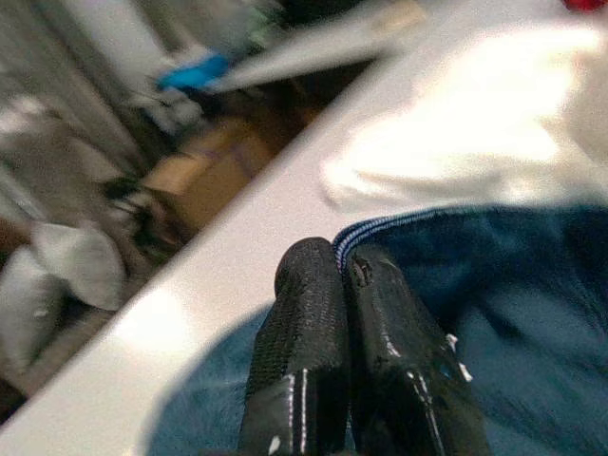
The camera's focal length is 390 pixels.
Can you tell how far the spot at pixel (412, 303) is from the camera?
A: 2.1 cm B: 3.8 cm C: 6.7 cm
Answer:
C
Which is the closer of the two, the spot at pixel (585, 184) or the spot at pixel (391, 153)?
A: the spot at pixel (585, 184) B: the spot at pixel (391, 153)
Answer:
A
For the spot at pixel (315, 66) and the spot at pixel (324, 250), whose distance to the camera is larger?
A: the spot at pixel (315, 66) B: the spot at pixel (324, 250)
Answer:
A
